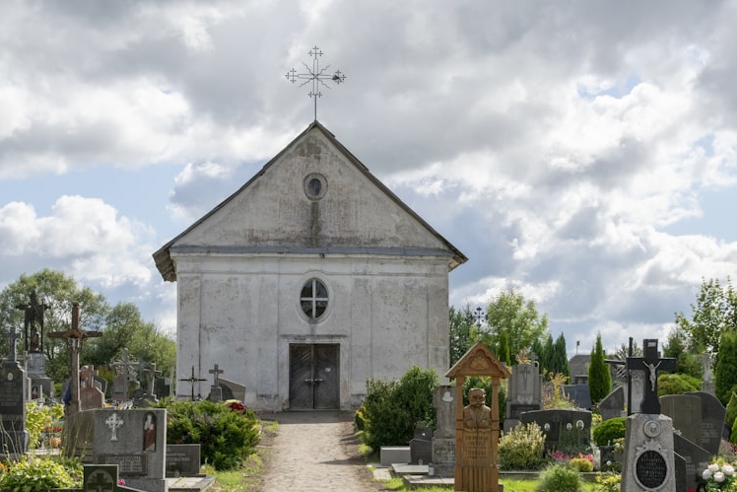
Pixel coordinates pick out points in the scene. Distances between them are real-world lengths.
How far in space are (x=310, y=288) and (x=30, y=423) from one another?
56.7ft

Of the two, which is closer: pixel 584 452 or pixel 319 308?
pixel 584 452

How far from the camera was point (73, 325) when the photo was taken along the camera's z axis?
2247 cm

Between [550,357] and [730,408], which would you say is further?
[550,357]

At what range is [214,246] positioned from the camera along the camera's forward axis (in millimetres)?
36017

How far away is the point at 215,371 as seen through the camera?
32349mm

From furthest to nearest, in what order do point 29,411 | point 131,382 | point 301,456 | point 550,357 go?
1. point 550,357
2. point 131,382
3. point 301,456
4. point 29,411

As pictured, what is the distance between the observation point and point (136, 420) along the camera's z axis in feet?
47.8

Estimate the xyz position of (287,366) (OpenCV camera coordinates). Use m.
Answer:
(-2.91, 4.31, 35.44)

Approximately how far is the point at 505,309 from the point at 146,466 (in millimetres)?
61807

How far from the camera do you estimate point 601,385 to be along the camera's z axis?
1664 inches

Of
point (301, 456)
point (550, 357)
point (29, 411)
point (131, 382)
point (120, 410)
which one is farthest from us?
point (550, 357)

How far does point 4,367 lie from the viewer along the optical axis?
19.3 metres

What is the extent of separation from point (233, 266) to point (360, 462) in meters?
14.9

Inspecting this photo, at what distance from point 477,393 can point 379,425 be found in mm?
7832

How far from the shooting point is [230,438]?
20.4 m

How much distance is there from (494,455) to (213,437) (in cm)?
667

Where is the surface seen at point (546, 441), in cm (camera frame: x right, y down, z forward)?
(391, 429, 2169)

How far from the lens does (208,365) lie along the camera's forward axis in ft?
115

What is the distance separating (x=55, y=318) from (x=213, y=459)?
57.6 meters

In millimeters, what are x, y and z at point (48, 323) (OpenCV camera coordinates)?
(-23270, 5673, 72356)

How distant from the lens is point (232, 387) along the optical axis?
3320 cm

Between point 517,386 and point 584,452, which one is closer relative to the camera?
point 584,452
